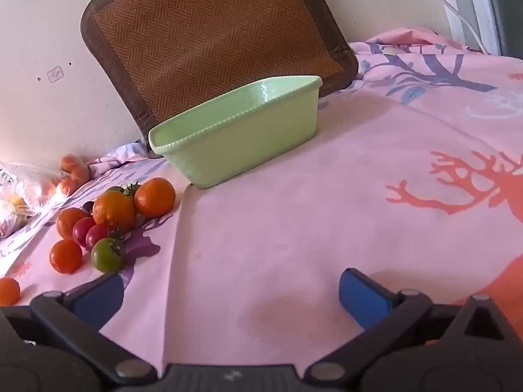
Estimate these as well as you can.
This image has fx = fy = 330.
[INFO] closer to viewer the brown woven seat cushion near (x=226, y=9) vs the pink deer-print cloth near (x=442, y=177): pink deer-print cloth
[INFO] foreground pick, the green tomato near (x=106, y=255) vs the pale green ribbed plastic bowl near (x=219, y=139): green tomato
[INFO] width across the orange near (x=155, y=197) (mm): 36
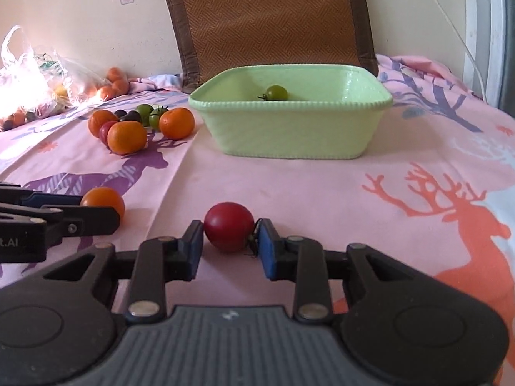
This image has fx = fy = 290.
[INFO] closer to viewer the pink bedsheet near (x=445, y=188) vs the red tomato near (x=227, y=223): red tomato
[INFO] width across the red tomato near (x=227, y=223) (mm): 23
